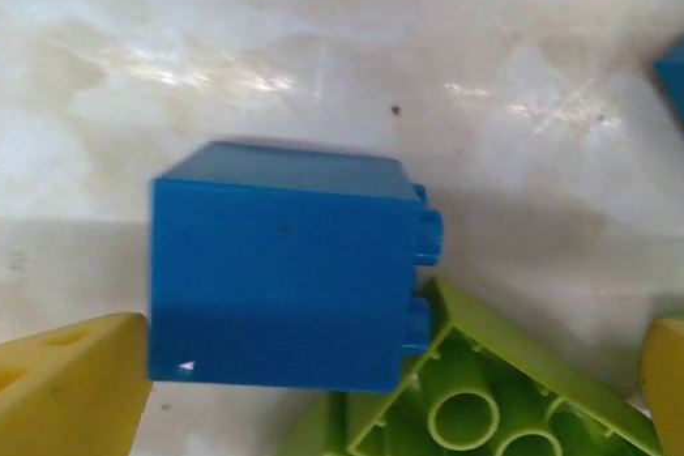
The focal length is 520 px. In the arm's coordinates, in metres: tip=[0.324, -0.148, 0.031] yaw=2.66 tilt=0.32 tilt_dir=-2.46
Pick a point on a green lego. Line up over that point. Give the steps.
Green lego: pixel (487, 399)
Where the gripper would land: (397, 343)
Offset right in the picture ≈ 0.017 m
Offset up in the picture ≈ -0.010 m
Picture right, in the arm's axes = (cos(yaw), sin(yaw)) = (cos(2.66), sin(2.66)) = (-0.886, 0.463)
Picture up, in the arm's axes = (-sin(yaw), cos(yaw)) = (-0.463, -0.886)
Move = offset right * picture right + offset up * picture up = 0.017 * (-0.886, 0.463) + (-0.010) * (-0.463, -0.886) = (-0.010, 0.017) m
New position = tip + move = (0.324, -0.148) + (-0.010, 0.017) = (0.314, -0.131) m
Length of the move = sqrt((-0.010)^2 + 0.017^2) = 0.01972 m
Lined up before the move (within 0.02 m)? 0.01972 < 0.02, so yes
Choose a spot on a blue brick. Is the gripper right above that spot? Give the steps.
Blue brick: pixel (290, 250)
Where the gripper would land: (397, 343)
Offset right in the picture ≈ -0.017 m
Offset up in the picture ≈ 0.022 m
Picture right, in the arm's axes = (cos(yaw), sin(yaw)) = (cos(2.66), sin(2.66)) = (-0.886, 0.463)
Picture up, in the arm's axes = (-sin(yaw), cos(yaw)) = (-0.463, -0.886)
Move = offset right * picture right + offset up * picture up = -0.017 * (-0.886, 0.463) + 0.022 * (-0.463, -0.886) = (0.005, -0.027) m
New position = tip + move = (0.324, -0.148) + (0.005, -0.027) = (0.329, -0.175) m
Length of the move = sqrt(0.005^2 + (-0.027)^2) = 0.027 m
Lined up (within 0.02 m)? 0.027 >= 0.02, so no
